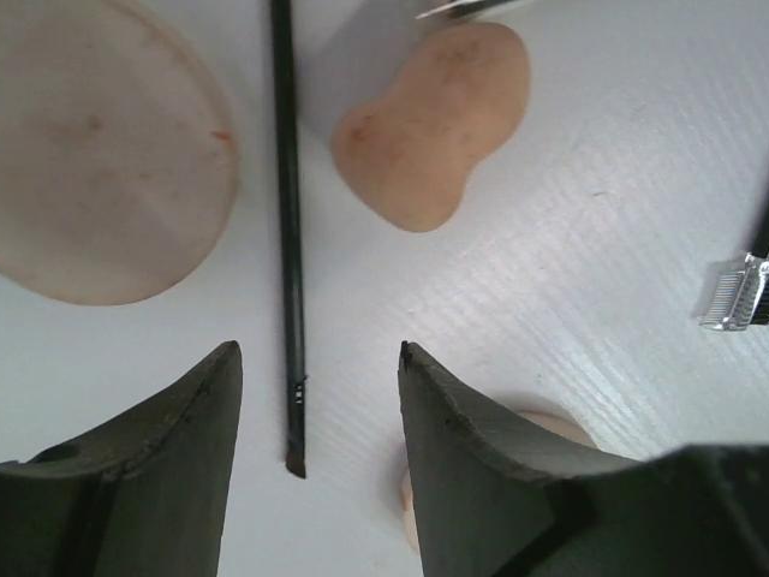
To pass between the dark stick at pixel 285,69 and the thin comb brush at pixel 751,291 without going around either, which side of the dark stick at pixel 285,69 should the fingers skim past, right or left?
right
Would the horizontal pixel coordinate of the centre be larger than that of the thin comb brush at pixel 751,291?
no
